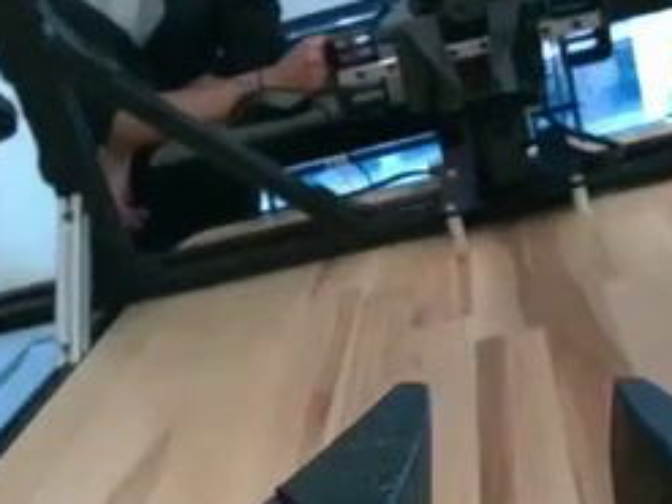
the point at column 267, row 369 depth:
60.7 cm
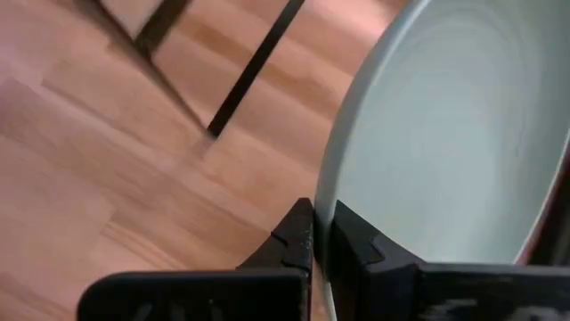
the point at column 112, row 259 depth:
20.6 cm
